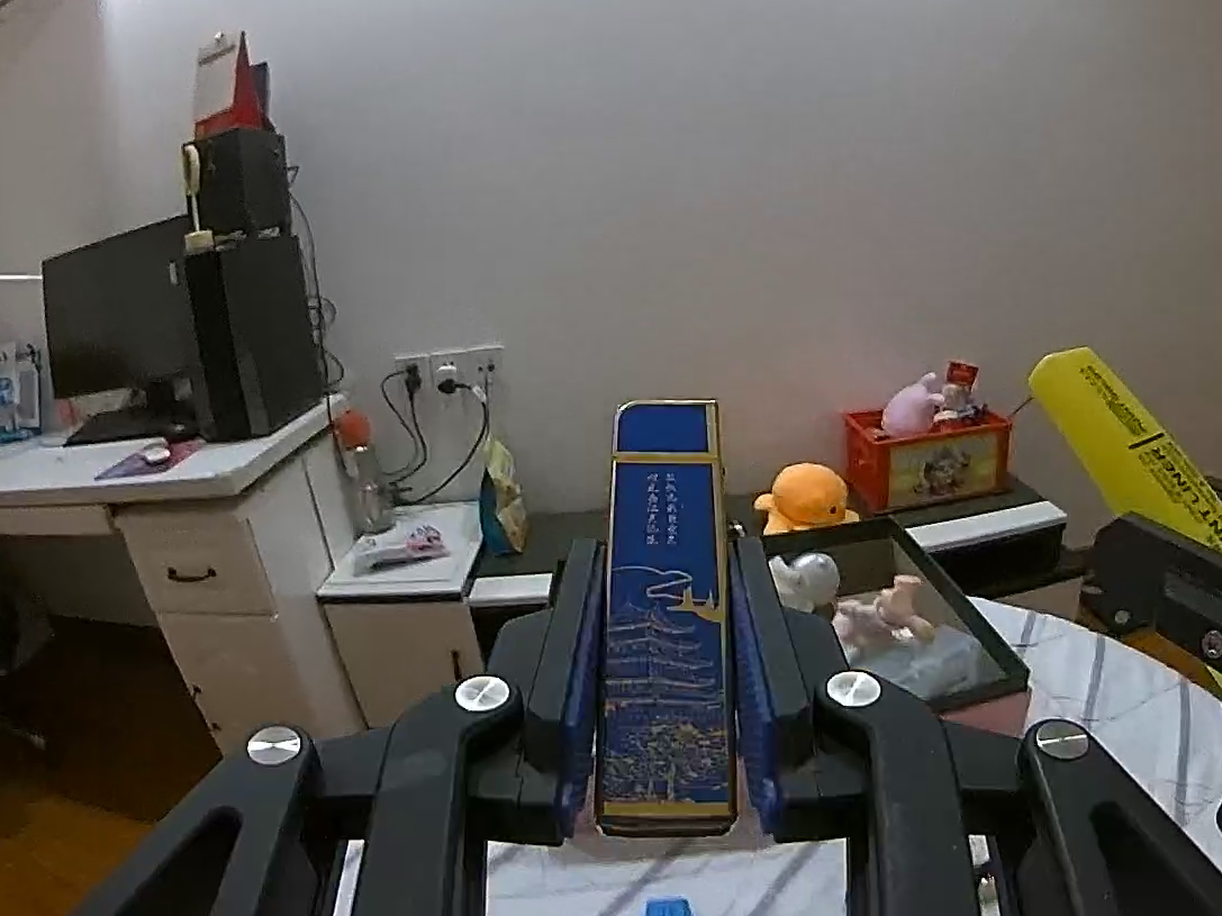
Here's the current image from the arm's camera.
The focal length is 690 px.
Teleop here, how wide is the blue box seen at 664,672 so I can set the jaws? Answer in mm.
~19 millimetres.
Report the depth value at the blue box seen at 664,672. Answer in mm.
~95 millimetres.
